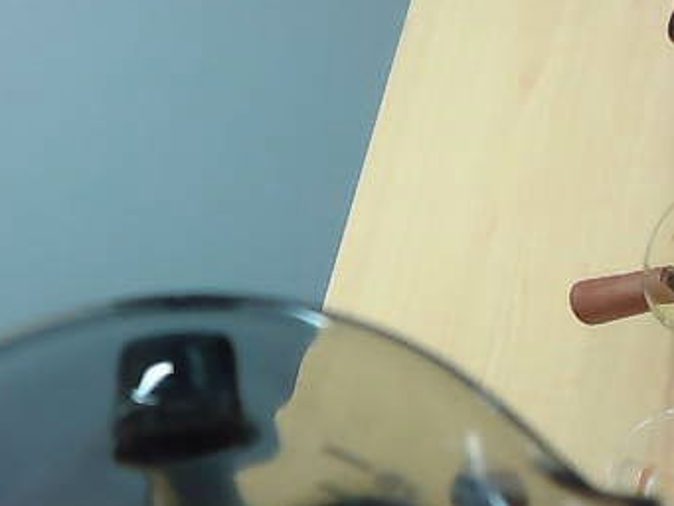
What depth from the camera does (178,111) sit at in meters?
1.751

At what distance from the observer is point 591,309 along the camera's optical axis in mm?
365

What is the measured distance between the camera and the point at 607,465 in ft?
1.269

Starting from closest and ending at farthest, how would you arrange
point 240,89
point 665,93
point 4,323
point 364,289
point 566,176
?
point 665,93
point 566,176
point 364,289
point 4,323
point 240,89

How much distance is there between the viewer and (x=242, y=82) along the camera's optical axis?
1.834 m

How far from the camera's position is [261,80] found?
1.857 metres

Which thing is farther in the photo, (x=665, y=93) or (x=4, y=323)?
(x=4, y=323)

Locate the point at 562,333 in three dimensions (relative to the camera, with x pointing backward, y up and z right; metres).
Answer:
(-0.442, -0.039, 0.110)

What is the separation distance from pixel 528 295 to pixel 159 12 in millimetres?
1449

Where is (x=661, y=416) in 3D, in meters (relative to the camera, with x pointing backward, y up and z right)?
(-0.372, -0.066, 0.132)

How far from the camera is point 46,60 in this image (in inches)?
64.19

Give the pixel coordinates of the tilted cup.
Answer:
(198, 491)

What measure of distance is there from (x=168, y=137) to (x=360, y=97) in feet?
1.531

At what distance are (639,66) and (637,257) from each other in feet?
0.363

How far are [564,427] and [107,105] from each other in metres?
1.418

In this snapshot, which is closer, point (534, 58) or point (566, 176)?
point (566, 176)

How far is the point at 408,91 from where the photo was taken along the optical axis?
68.8 cm

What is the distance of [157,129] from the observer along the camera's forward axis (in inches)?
67.92
